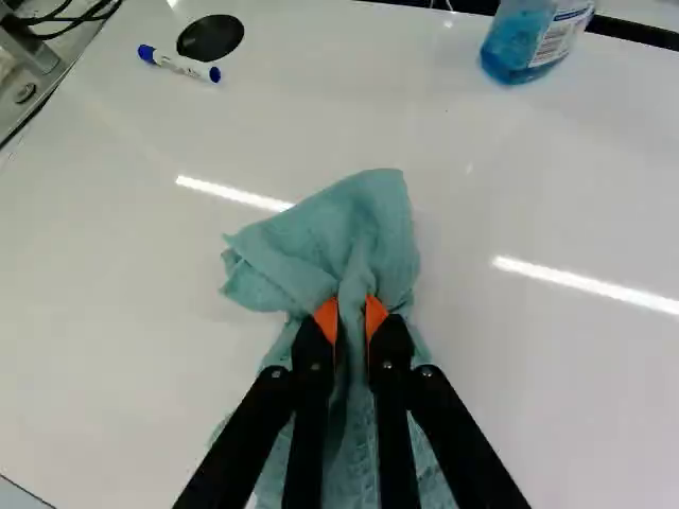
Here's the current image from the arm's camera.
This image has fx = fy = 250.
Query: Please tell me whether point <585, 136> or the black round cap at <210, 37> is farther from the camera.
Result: The black round cap at <210, 37> sits farther back.
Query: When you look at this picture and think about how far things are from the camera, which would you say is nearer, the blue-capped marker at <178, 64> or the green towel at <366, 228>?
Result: The green towel is closer to the camera.
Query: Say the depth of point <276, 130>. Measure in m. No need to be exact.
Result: The depth is 0.27 m.
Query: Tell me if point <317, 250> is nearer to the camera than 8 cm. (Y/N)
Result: N.
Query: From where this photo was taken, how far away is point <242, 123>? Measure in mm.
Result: Roughly 277 mm.
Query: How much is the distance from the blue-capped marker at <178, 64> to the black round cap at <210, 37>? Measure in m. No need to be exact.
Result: Roughly 0.07 m in a straight line.
